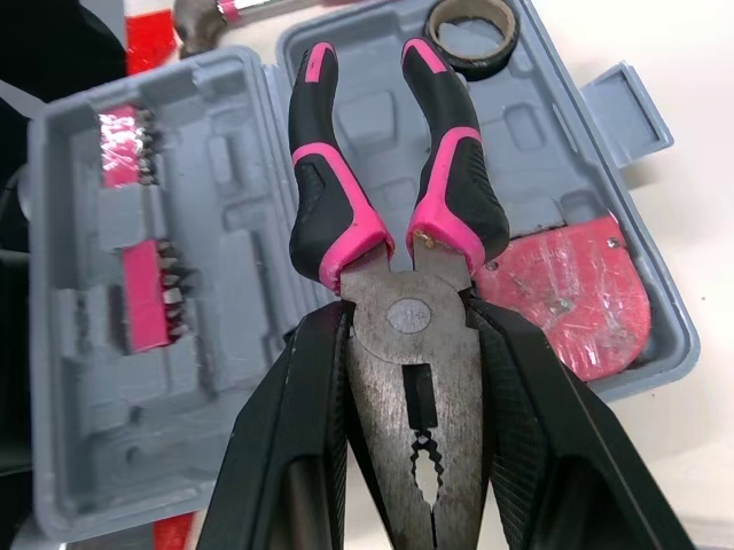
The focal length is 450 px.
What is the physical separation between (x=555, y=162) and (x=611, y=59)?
0.212 ft

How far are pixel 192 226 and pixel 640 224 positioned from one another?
7.47 inches

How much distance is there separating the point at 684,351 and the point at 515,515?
124mm

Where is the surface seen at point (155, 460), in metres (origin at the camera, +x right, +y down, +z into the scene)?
(-0.082, 0.073, 0.173)

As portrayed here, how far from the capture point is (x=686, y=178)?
181 millimetres

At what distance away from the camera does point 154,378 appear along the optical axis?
0.593 feet

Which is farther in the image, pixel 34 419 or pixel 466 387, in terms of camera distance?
pixel 34 419

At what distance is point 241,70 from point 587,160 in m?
0.167

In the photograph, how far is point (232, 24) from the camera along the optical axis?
0.244m

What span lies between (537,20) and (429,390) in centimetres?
19.6

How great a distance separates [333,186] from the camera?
104 millimetres

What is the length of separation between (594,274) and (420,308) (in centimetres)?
10.7

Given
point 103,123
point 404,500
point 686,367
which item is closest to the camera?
point 404,500

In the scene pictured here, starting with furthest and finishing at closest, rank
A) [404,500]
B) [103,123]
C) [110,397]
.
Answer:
1. [103,123]
2. [110,397]
3. [404,500]

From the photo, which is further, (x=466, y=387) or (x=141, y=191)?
(x=141, y=191)

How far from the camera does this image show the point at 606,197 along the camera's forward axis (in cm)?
17.6

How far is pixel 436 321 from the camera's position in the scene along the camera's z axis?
84mm

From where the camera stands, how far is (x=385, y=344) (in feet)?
0.267

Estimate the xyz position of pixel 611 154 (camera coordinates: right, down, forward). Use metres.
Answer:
(0.098, -0.048, 0.175)

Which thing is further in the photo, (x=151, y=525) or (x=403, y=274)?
(x=151, y=525)

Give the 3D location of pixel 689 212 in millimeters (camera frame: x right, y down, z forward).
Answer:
(132, -25, 177)

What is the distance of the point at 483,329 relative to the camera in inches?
3.25

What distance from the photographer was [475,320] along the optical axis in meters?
0.086
